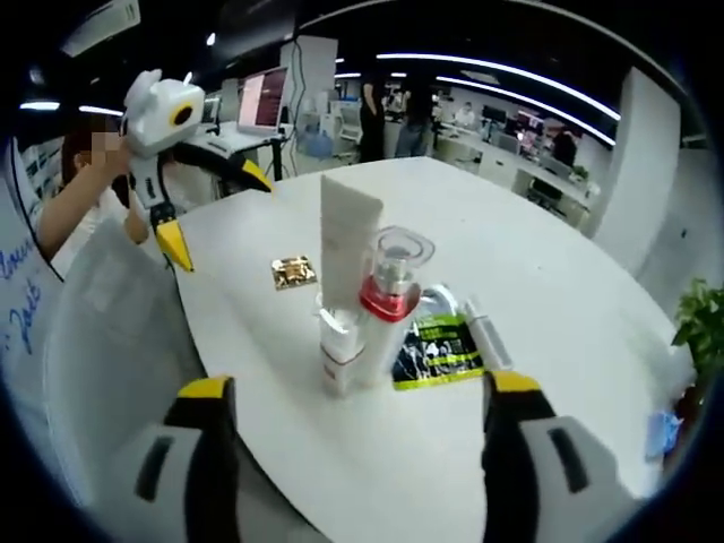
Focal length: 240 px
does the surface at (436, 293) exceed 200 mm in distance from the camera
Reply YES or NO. YES
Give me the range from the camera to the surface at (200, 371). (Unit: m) about 0.215 m
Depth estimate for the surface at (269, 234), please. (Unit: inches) about 17.1 in
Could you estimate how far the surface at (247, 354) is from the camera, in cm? about 24.2 cm
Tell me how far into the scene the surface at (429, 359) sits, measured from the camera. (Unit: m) about 0.256 m
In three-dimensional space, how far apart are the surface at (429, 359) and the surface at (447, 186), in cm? about 67.0 cm
